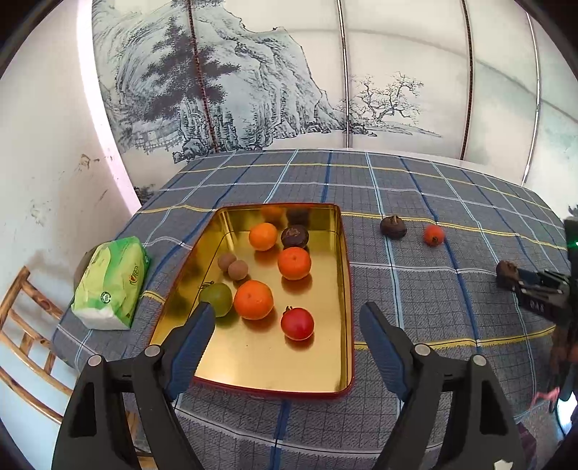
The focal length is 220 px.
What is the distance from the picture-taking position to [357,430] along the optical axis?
133 mm

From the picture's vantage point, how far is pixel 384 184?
0.430 metres

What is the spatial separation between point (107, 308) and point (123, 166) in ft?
3.026

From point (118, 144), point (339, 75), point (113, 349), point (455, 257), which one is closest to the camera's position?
point (113, 349)

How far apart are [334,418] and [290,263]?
169 mm

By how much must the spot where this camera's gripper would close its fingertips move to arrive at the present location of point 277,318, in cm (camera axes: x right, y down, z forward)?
(-1.0, 4.3, 10.0)

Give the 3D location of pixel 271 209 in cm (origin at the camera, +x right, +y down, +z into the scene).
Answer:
(-2.3, -5.1, 31.1)

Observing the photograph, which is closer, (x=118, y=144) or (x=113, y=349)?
(x=113, y=349)

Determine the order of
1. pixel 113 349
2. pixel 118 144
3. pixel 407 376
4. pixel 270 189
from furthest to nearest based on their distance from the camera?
pixel 118 144 → pixel 270 189 → pixel 113 349 → pixel 407 376

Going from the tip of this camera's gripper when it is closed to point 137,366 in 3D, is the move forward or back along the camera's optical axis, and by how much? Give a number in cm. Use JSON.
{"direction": "back", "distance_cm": 7.4}

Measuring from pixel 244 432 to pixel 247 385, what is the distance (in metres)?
0.048

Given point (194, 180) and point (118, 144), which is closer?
point (194, 180)

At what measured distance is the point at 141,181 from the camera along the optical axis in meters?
0.856

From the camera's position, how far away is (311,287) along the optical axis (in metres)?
0.258

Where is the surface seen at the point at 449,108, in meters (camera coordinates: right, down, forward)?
(0.601, -0.509, 0.540)

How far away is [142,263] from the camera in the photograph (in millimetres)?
279

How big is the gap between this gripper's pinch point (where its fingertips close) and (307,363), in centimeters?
9.9

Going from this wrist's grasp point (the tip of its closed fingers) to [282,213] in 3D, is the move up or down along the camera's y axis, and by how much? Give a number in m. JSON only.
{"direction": "up", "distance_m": 0.081}

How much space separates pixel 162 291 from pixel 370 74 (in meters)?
0.830

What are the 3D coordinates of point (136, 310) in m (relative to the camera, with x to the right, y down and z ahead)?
(-0.201, 0.086, 0.237)

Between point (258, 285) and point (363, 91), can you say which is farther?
point (363, 91)

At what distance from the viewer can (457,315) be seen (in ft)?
0.640

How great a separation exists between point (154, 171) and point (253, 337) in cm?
92.5

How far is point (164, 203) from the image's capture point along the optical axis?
1.532 feet

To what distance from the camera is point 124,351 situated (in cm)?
19.4

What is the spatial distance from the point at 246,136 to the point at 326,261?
0.649 m

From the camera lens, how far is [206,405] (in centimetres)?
15.8
